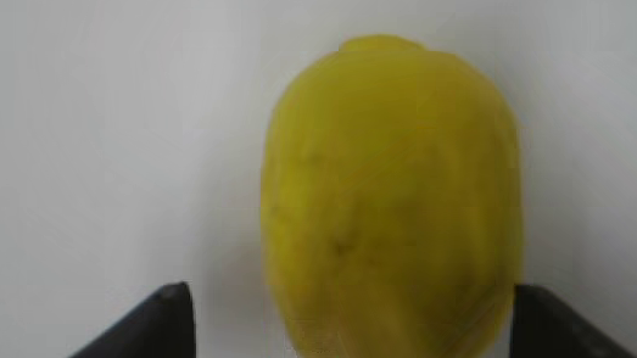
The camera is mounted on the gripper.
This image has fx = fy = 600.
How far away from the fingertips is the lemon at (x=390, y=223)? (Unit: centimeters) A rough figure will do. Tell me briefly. The gap between the jaw tips and the lemon at (x=390, y=223) is about 3cm.
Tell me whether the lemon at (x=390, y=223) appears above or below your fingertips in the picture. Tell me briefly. In the picture, the lemon at (x=390, y=223) is above the fingertips.
